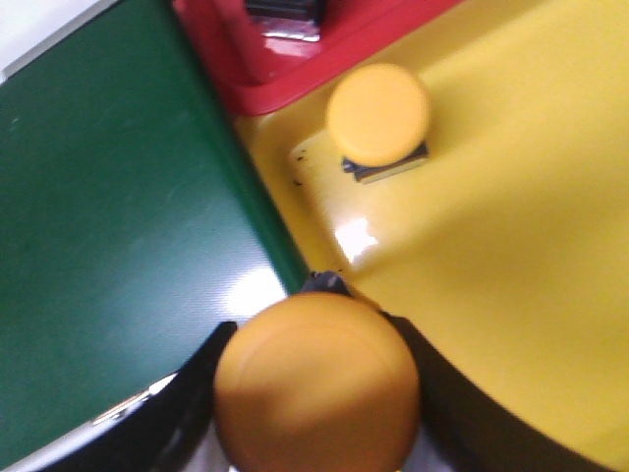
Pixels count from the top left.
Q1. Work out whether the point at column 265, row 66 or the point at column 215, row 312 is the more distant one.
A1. The point at column 265, row 66

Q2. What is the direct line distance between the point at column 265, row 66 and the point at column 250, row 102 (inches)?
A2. 1.6 inches

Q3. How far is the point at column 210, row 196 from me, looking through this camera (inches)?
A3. 7.8 inches

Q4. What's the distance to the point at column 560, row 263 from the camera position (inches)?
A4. 9.4 inches

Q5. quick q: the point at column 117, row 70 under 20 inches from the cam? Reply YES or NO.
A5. YES

